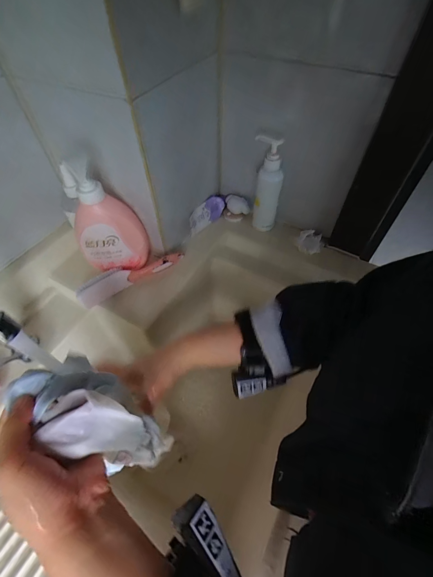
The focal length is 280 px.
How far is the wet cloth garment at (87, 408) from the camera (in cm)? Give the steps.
Edges: (2, 393), (172, 443)
True size ≈ 17.9 cm
Size in pixels = √((172 - 2)² + (443 - 393)²) = 177 px
Distance from the camera = focal length × true size / size in pixels = 280 × 17.9 / 177 = 28.3 cm
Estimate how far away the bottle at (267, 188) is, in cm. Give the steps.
Edges: (270, 135), (266, 231)
True size ≈ 18.1 cm
Size in pixels = √((270 - 266)² + (231 - 135)²) = 96 px
Distance from the camera = focal length × true size / size in pixels = 280 × 18.1 / 96 = 52.8 cm
